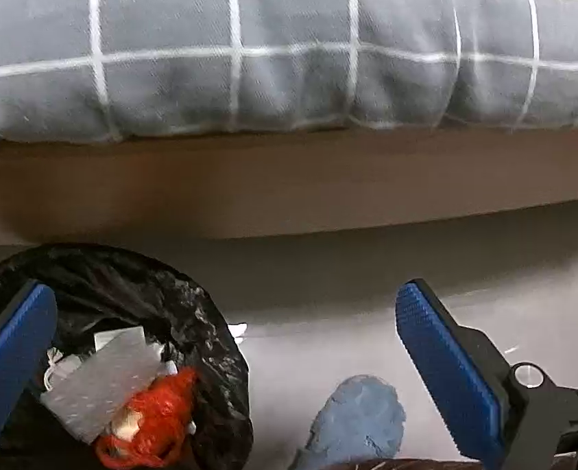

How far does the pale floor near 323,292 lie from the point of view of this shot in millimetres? 616 millimetres.
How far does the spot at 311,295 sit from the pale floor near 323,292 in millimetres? 18 millimetres.
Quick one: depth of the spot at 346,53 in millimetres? 145 millimetres.
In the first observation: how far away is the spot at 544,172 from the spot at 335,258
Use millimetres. 355 millimetres.
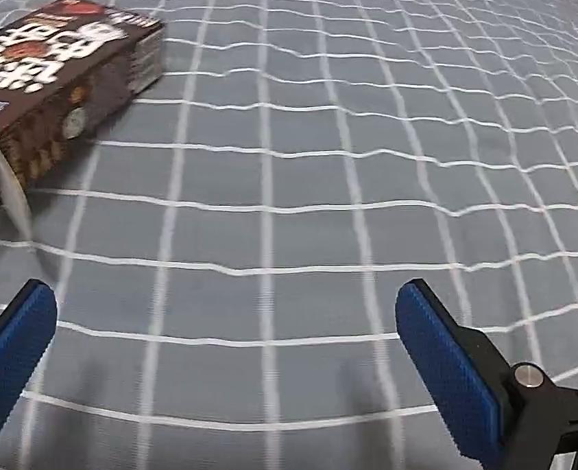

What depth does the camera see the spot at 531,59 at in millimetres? 371 millimetres.
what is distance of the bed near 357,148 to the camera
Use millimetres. 252 millimetres.
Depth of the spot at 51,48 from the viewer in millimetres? 195 millimetres.
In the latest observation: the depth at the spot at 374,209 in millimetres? 228 millimetres.
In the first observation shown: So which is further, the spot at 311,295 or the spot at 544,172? The spot at 311,295.
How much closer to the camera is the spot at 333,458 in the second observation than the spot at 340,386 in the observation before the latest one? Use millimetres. 421 millimetres.
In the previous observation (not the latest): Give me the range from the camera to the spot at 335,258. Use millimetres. 634 millimetres.
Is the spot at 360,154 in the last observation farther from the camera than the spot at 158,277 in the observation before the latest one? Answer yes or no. No.
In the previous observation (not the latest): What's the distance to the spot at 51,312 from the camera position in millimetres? 104 millimetres.
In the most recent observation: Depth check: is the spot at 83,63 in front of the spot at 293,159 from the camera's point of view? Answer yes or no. Yes.
